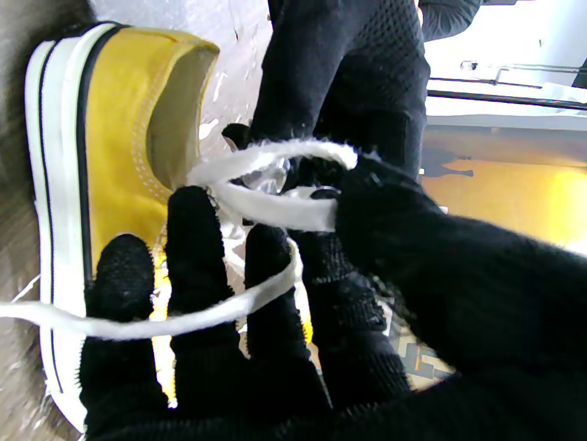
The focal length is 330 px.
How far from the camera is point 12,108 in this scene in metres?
0.13

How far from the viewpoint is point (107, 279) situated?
3.58 inches

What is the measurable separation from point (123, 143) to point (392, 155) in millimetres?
118

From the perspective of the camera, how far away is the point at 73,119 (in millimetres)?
137

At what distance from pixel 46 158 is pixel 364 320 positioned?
14.9 centimetres

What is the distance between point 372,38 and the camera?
137 millimetres

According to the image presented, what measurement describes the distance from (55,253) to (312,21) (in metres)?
0.15

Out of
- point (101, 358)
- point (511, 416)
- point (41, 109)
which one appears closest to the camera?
point (511, 416)

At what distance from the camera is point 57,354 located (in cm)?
16.0

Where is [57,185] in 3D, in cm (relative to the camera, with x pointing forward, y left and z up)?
(14.5, 10.9, 1.6)

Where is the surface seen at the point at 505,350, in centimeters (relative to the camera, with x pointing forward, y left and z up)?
(5.0, -3.0, -1.9)

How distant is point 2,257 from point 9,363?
5.3cm

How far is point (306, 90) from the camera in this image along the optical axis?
124 mm

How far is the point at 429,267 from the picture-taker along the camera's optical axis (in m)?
0.06

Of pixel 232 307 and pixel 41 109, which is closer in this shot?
pixel 232 307

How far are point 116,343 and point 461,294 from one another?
0.08 metres

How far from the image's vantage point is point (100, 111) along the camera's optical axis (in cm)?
13.9

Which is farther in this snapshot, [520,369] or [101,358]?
[101,358]

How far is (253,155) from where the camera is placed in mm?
106

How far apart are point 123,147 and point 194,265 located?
0.08m

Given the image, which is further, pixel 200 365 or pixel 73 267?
pixel 73 267

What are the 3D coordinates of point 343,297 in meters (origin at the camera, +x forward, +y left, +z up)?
(0.102, -0.015, -0.023)

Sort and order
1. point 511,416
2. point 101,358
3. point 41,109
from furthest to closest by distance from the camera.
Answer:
point 41,109 > point 101,358 > point 511,416
